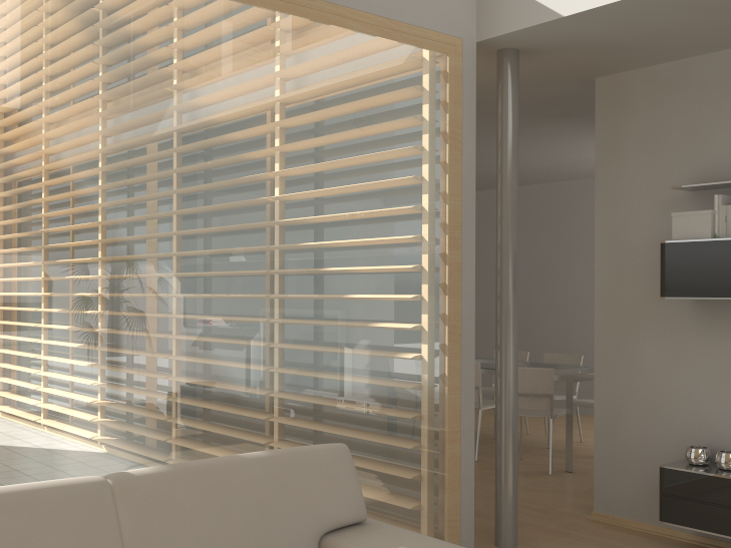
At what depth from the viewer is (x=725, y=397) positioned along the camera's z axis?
471 centimetres

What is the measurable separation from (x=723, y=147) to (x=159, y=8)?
301 cm

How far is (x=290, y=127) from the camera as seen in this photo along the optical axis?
155 inches

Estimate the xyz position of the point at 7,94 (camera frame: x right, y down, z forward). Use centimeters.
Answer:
(-126, -63, 320)

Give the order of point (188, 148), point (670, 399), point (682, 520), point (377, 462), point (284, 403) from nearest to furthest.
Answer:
point (188, 148) < point (284, 403) < point (377, 462) < point (682, 520) < point (670, 399)

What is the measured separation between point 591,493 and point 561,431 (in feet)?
9.19

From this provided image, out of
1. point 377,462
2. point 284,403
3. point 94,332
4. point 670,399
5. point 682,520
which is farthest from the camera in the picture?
point 670,399

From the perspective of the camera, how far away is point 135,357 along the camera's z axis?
11.4 ft

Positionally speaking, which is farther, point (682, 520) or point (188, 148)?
point (682, 520)

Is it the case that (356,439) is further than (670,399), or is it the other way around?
(670,399)

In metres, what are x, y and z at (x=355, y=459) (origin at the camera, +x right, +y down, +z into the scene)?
(-0.05, 0.87, 4.15)

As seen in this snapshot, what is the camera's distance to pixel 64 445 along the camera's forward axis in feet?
10.8

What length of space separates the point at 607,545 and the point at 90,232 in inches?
125

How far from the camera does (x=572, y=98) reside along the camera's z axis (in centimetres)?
600

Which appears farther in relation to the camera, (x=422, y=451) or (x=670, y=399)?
(x=670, y=399)

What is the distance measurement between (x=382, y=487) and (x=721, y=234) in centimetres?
214

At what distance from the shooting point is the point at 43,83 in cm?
328

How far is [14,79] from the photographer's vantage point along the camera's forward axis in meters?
3.21

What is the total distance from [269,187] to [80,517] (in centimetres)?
179

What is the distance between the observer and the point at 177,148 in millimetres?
3606

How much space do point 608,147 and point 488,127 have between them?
185 cm

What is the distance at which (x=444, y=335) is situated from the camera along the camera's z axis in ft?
14.8

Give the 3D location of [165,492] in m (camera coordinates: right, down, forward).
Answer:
(-0.59, 0.65, 2.64)
